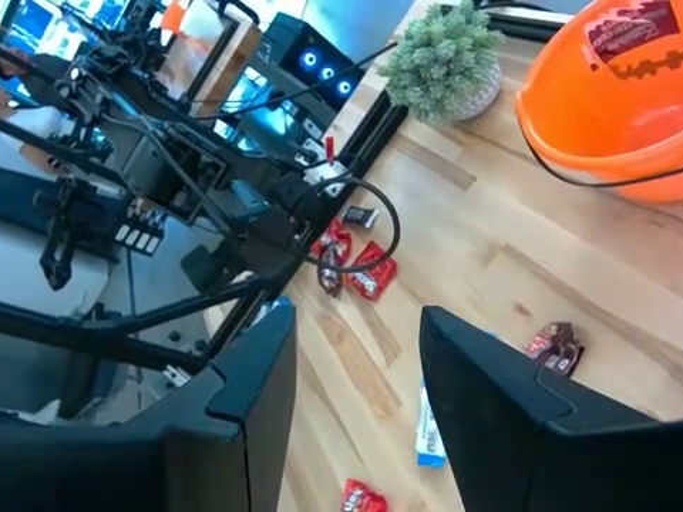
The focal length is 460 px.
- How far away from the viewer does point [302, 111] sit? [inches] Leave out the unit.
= 86
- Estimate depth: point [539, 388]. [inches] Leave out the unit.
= 3
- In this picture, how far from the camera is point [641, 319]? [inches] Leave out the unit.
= 16
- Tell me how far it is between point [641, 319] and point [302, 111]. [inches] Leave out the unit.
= 77
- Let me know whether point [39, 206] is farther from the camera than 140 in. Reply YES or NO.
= NO.
